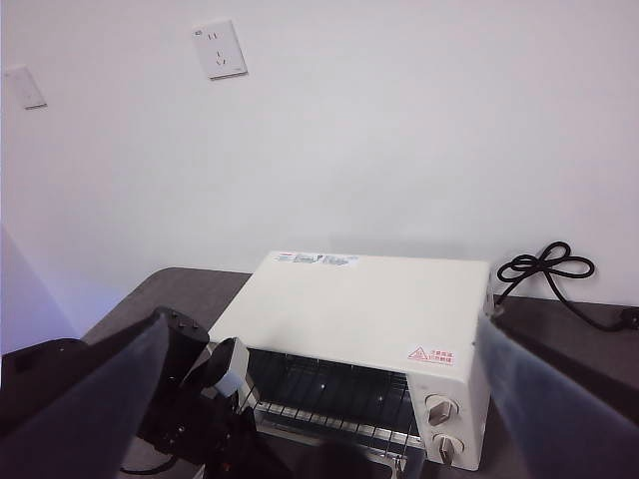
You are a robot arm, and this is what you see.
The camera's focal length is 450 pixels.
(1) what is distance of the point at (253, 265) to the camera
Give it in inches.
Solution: About 43.5 inches
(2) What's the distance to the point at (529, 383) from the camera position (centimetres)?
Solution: About 10.5 centimetres
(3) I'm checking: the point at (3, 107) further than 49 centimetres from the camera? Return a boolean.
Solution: True
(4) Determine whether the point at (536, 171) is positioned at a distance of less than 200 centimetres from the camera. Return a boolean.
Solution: True
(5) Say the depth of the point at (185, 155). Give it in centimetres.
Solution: About 98.6 centimetres
